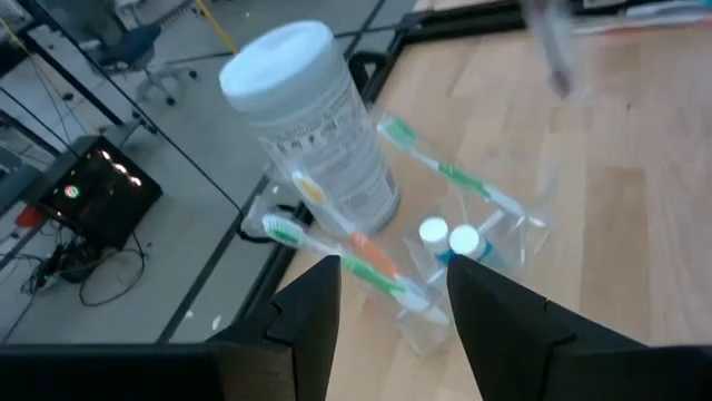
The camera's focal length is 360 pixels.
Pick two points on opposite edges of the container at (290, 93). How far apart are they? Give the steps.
Real span ≈ 9.6 cm
Edges: (270, 155), (365, 111)
Apparent span = √((365 − 270)² + (155 − 111)²) = 105 px
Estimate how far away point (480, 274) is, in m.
0.090
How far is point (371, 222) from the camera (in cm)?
40.5
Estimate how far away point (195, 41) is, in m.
3.818
